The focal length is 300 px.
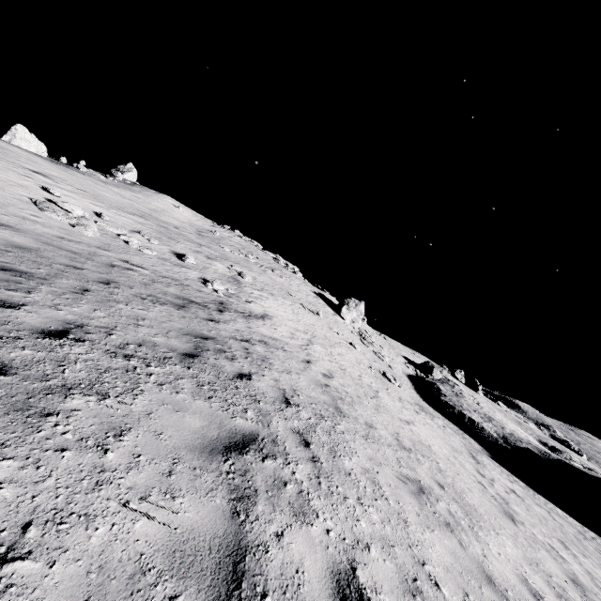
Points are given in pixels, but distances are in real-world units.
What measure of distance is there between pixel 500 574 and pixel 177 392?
18.5ft

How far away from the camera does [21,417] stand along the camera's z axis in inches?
108

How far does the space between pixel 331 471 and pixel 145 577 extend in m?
3.02

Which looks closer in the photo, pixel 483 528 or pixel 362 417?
pixel 483 528

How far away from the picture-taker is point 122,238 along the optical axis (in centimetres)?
1462

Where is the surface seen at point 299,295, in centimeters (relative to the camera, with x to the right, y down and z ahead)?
(-14, -53, 3058)

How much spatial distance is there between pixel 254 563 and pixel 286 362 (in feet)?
23.7

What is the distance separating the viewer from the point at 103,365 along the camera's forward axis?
4.21 meters

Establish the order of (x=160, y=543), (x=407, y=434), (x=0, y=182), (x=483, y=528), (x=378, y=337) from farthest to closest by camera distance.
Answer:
(x=378, y=337) > (x=0, y=182) > (x=407, y=434) > (x=483, y=528) > (x=160, y=543)

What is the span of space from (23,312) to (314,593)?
5308 millimetres

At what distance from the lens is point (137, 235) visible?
16.7 m

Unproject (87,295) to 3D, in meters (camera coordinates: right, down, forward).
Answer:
(-4.62, -0.11, 6.53)

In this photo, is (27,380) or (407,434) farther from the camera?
(407,434)

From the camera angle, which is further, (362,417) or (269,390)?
(362,417)

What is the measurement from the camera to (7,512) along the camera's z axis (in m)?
2.01

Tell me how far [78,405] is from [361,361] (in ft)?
67.5

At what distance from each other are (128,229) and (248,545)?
1766cm

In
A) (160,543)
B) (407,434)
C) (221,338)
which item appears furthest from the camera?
(407,434)

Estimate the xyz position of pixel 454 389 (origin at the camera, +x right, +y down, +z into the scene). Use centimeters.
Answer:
(1618, 930, 3148)

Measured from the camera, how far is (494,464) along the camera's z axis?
1758cm

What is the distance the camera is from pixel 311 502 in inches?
144

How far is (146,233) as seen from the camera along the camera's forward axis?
1814 cm

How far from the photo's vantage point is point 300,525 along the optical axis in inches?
127
